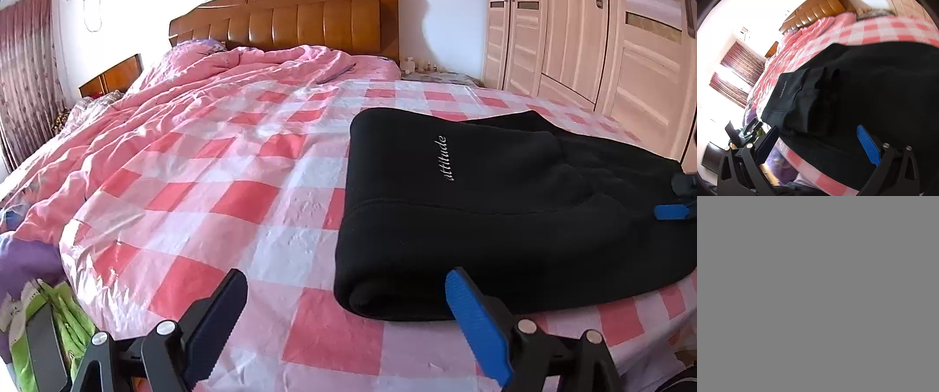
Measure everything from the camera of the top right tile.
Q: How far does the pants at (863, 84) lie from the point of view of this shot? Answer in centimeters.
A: About 18.1 centimeters.
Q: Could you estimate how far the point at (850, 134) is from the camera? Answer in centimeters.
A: About 15.8 centimeters.
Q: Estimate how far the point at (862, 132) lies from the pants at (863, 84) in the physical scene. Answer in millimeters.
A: About 118 millimeters.
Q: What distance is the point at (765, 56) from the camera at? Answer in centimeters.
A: About 308.0 centimeters.
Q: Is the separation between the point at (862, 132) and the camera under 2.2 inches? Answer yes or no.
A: No.
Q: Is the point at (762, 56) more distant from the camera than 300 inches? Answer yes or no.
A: No.
